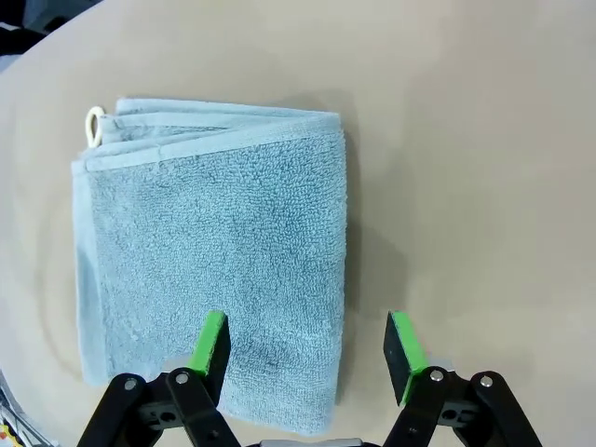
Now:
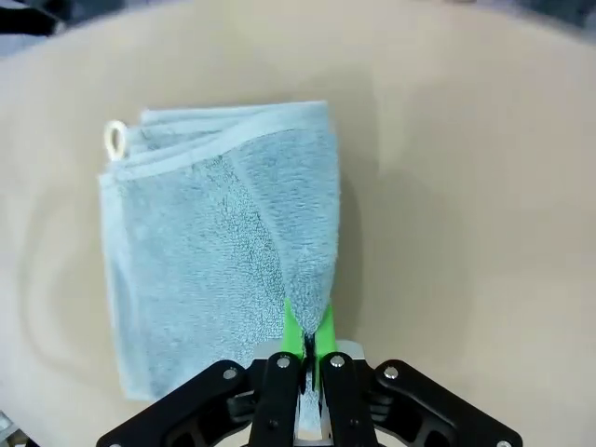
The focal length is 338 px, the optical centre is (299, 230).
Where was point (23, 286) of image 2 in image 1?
[39, 292]
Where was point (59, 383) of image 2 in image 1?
[87, 391]
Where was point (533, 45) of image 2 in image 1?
out of view
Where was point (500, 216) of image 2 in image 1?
[572, 130]
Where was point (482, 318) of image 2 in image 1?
[567, 263]
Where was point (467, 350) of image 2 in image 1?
[552, 307]
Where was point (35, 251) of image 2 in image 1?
[45, 252]
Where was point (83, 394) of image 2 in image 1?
hidden
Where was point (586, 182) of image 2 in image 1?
out of view
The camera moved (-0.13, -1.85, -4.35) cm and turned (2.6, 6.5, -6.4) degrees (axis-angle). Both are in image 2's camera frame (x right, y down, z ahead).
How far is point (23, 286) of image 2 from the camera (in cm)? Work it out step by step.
In image 1: (39, 292)
Lens distortion: too large to triangulate
Estimated depth ≈ 28.9 cm
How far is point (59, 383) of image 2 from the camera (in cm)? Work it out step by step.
In image 1: (87, 391)
Lens distortion: too large to triangulate
Estimated depth ≈ 30.4 cm
